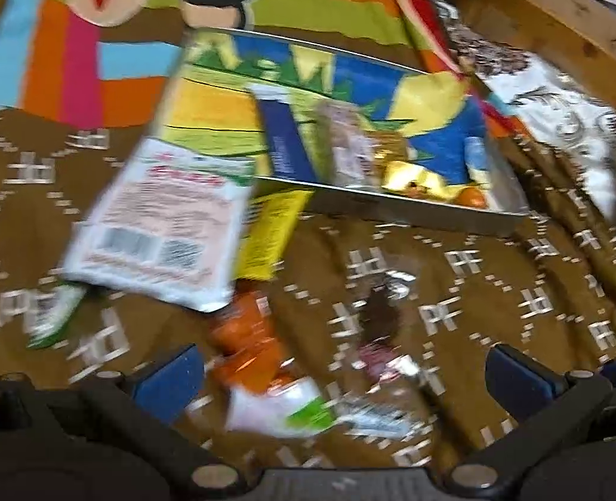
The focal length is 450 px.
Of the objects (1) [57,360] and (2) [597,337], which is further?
(2) [597,337]

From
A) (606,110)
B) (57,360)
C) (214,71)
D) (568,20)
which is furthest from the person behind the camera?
(568,20)

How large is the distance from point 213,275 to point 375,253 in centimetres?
15.0

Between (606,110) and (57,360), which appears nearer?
(57,360)

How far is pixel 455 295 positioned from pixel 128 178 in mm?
260

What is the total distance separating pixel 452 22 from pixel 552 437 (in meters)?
0.810

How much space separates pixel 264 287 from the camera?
0.295 metres

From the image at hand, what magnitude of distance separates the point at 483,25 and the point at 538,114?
0.380 m

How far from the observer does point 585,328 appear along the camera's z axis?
31.5 centimetres

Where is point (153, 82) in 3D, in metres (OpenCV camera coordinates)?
(-0.156, -0.164, 0.397)

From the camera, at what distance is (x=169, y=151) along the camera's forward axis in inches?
12.92

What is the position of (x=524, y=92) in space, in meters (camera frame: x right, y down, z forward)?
(0.320, -0.236, 0.574)

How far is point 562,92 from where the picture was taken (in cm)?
55.3

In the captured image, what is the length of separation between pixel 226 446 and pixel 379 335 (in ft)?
0.450

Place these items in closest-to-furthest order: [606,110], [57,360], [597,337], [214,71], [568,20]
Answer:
1. [57,360]
2. [597,337]
3. [214,71]
4. [606,110]
5. [568,20]

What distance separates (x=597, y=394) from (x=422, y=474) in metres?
0.047

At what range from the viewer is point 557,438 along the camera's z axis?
0.212 ft

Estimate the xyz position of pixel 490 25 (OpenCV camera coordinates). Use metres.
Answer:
(0.372, -0.468, 0.777)

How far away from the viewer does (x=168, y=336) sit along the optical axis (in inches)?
8.55

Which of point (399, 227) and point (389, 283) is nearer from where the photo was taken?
point (389, 283)

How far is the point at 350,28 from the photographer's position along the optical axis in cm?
56.5

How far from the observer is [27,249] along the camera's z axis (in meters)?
0.237

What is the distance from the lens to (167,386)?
0.111 m
